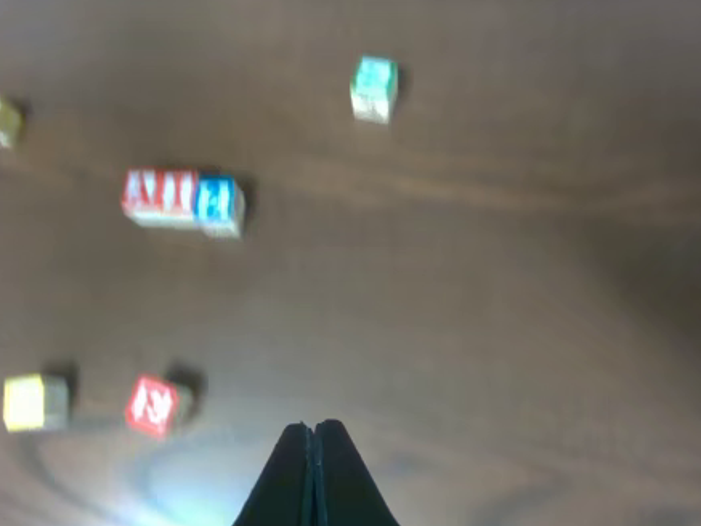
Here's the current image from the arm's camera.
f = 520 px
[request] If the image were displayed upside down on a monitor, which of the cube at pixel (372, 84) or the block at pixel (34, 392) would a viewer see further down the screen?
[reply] The cube.
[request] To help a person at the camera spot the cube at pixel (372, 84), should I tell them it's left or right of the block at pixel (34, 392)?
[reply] Right.
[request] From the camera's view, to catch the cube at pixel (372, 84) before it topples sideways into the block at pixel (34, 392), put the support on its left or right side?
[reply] Left.
